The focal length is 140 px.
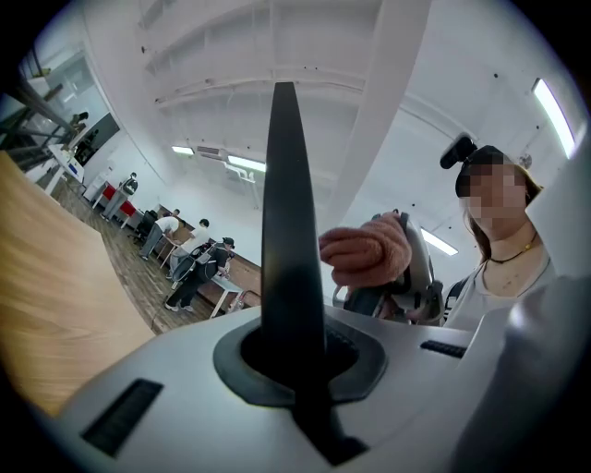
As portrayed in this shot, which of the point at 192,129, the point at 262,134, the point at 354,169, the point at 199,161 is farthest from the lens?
the point at 199,161

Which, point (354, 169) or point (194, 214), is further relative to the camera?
point (194, 214)

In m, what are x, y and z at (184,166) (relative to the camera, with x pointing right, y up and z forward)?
(-4.508, 2.793, 4.545)

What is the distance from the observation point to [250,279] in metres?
3.34

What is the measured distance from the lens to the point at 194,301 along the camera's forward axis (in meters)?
2.70

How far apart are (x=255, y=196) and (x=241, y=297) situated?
2.56 meters

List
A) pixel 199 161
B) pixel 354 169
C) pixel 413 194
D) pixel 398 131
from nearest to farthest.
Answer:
pixel 354 169 < pixel 398 131 < pixel 413 194 < pixel 199 161

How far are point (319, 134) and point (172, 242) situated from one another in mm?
4313

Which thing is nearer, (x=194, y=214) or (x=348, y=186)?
(x=348, y=186)

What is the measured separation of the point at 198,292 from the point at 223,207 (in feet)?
8.56

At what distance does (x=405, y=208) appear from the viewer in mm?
2447

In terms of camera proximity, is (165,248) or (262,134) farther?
(165,248)

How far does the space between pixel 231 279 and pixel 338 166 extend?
11.803ft

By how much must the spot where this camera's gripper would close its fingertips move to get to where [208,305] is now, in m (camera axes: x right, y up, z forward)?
(-2.095, -1.675, 2.774)

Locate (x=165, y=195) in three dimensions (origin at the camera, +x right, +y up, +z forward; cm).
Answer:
(-510.6, 156.3, 430.8)

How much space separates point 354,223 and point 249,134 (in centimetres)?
336.3

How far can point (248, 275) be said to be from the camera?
337.5 cm

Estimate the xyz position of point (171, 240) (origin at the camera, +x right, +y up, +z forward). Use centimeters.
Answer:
(-332.9, -16.7, 308.2)

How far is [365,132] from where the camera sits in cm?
79.4

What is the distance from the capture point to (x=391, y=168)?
2.01 m

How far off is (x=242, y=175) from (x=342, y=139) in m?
2.22

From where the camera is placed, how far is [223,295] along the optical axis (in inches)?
96.15

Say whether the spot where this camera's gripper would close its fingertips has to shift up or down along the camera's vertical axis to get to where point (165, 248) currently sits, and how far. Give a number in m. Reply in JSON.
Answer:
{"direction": "down", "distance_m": 0.363}

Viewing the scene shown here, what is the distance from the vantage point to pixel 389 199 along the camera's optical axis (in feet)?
8.20

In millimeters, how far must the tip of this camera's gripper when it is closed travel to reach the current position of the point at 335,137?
2716

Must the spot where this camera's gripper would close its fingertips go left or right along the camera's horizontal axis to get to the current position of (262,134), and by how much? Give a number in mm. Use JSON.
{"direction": "left", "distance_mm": 680}

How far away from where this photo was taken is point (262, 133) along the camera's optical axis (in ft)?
8.46
